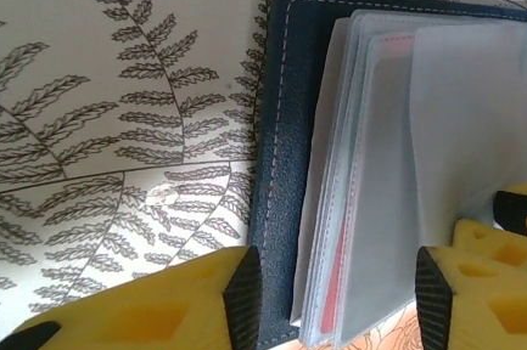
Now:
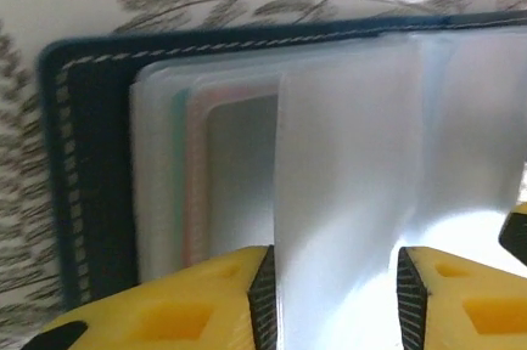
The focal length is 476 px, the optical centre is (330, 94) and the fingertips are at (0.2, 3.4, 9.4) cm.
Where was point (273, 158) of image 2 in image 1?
[408, 99]
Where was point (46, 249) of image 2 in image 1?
[262, 137]
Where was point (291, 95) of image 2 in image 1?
[422, 50]
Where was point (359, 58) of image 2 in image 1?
[468, 30]
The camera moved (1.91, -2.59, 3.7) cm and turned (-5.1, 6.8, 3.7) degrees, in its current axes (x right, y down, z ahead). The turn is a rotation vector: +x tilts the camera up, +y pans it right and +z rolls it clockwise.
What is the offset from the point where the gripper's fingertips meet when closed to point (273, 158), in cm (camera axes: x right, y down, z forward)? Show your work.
Match in image 1: (408, 99)
Lens distortion: small
Corrected for the turn = (408, 99) rotated by (5.1, -6.8, -3.7) degrees = (350, 54)
Shift in y = 54 - 158 = -104 px
Pixels from centre = 54 - 94 = -40 px
Depth = (focal length × move down - pixels from centre × move ahead) / shift = (476 × (-2.59) - (-40) × 3.7) / (-104) = (-1232.84 - (-148)) / (-104) = -1084.84 / (-104) = 10.4 cm
Right of the camera = (x - centre x) × depth / focal length = (273 - 330) × 10.4 / 476 = -1.2 cm
Down from the camera = (y - centre y) × depth / focal length = (158 - 94) × 10.4 / 476 = 1.4 cm
Offset = (right, down, depth) - fingertips = (-1.2, 1.4, 10.4) - (0.2, 3.4, 9.4) = (-1.4, -2.0, 1.0) cm
Would closing now pinch that exact spot? no
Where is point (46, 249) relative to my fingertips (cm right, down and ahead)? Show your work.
Match in image 1: (262, 137)
Lens distortion: small
Corrected for the turn = (262, 137) rotated by (5.1, -6.8, -3.7) degrees = (205, 101)
Shift in x = 205 - 46 = 159 px
Pixels from centre = 205 - 330 = -125 px
Depth = (focal length × move right - pixels from centre × move ahead) / shift = (476 × 1.91 - (-125) × 3.7) / 159 = (909.16 - (-462.5)) / 159 = 1371.66 / 159 = 8.6 cm
Right of the camera = (x - centre x) × depth / focal length = (46 - 330) × 8.6 / 476 = -5.1 cm
Down from the camera = (y - centre y) × depth / focal length = (249 - 94) × 8.6 / 476 = 2.8 cm
Offset = (right, down, depth) - fingertips = (-5.1, 2.8, 8.6) - (0.2, 3.4, 9.4) = (-5.3, -0.6, -0.8) cm
Would closing now pinch that exact spot? no
